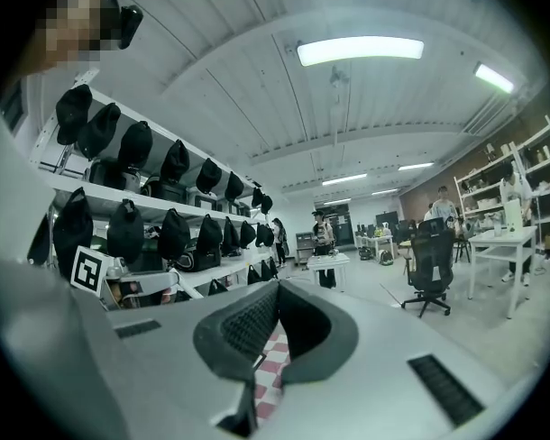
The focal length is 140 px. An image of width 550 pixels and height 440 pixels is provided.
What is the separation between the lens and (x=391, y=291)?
1.700 metres

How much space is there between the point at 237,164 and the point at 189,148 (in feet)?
6.759

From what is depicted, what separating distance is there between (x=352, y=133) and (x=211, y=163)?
240.4cm

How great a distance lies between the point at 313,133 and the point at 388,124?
143.3cm

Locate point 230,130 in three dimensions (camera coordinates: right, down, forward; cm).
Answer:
(-69.9, -138.0, 181.6)

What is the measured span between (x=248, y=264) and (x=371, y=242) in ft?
15.849

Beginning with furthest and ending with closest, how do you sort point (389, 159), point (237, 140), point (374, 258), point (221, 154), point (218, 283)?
1. point (374, 258)
2. point (389, 159)
3. point (221, 154)
4. point (237, 140)
5. point (218, 283)

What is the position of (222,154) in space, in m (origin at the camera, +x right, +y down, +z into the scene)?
(-1.028, -1.259, 2.386)

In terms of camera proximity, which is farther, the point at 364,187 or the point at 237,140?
the point at 364,187

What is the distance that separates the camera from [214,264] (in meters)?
1.012

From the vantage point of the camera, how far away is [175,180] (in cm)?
62.9

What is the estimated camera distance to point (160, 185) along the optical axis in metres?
0.696

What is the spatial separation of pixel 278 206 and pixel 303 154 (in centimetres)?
254.2

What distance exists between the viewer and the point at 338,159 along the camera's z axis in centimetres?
291.4

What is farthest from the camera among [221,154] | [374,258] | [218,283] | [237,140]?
[374,258]

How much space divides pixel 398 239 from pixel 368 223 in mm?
1260

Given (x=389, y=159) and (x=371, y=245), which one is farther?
(x=371, y=245)

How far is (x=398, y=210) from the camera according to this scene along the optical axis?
13.140 ft

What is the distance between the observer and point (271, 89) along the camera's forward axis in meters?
1.230

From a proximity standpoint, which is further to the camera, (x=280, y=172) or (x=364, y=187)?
(x=364, y=187)

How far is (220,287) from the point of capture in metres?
0.780

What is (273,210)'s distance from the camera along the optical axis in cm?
504.5

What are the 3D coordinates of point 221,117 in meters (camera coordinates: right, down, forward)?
(-0.755, -1.412, 1.545)
